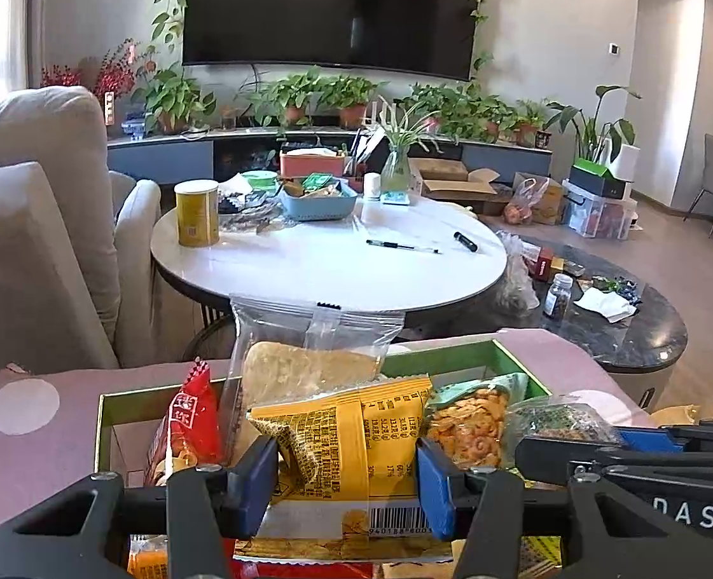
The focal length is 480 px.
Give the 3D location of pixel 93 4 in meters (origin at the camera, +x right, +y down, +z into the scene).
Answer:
(-1.248, -1.438, 1.763)

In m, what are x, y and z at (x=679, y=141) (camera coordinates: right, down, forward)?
(2.800, -1.364, 3.323)

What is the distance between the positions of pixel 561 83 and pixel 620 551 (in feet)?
10.92

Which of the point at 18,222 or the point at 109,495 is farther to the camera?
the point at 18,222

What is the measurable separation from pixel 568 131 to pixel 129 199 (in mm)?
2792

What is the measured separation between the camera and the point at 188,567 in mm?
61

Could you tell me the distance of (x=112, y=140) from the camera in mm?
2013

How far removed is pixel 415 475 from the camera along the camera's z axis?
0.437ft

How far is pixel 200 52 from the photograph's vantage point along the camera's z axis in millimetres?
2078

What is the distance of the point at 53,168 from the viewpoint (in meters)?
0.42

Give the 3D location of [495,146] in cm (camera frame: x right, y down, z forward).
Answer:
(78.9, -82.8, 257.3)

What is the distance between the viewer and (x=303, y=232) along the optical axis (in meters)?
0.98

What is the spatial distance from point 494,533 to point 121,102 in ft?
7.90

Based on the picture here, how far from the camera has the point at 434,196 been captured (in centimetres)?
221.1

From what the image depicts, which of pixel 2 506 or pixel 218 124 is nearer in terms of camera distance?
pixel 2 506

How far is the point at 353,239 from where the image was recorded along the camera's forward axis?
0.96 meters

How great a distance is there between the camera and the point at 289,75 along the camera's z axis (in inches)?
90.05

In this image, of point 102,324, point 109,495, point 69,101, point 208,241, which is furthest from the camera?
point 208,241

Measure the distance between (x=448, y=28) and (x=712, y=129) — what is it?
288.3cm

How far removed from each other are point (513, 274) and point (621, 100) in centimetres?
275.3

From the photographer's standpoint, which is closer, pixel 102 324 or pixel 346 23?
pixel 102 324

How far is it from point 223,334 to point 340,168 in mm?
569

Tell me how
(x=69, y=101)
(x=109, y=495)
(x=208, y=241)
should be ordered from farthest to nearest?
(x=208, y=241) > (x=69, y=101) > (x=109, y=495)
